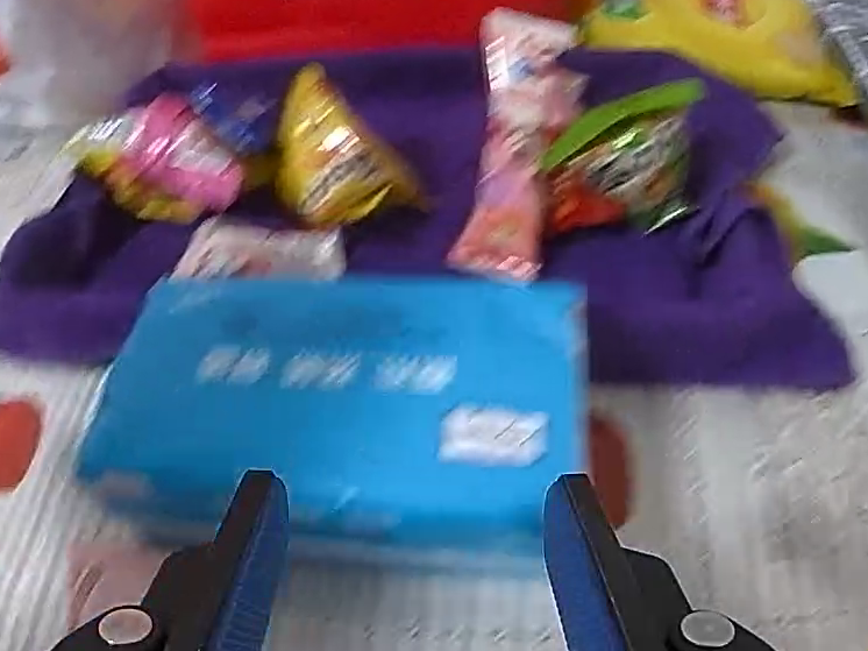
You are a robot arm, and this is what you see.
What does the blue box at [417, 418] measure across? About 8.8 cm
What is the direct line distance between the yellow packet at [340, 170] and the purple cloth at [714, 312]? About 17.2 cm
